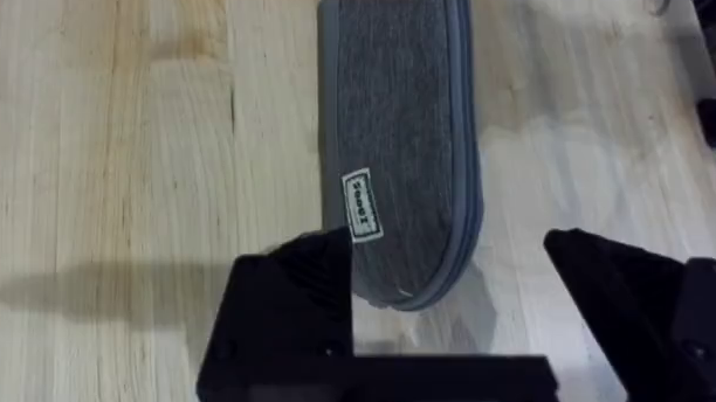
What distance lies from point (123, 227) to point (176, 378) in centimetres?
8.4

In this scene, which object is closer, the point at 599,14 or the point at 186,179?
the point at 186,179

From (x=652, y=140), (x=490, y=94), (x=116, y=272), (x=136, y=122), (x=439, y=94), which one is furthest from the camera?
(x=652, y=140)

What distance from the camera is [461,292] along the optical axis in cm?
27.8

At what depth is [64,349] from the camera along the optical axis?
0.675 feet

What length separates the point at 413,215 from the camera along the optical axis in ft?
0.666

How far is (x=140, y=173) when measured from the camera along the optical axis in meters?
0.236

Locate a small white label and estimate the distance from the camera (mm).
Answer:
[362, 207], 225 mm

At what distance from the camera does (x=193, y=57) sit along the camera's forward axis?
0.261 m

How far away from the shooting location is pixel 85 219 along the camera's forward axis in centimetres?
22.2

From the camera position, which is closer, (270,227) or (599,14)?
(270,227)

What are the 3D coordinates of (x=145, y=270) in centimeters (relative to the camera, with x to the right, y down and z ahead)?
(-11.3, 3.7, 22.5)

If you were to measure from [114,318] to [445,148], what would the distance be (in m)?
0.185

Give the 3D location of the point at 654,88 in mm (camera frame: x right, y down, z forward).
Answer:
(263, -100, 382)

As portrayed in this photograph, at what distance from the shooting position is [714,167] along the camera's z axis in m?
0.380

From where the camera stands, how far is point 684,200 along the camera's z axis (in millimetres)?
360

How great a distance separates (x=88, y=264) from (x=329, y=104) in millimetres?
164

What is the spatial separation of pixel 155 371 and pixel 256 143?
0.137 metres
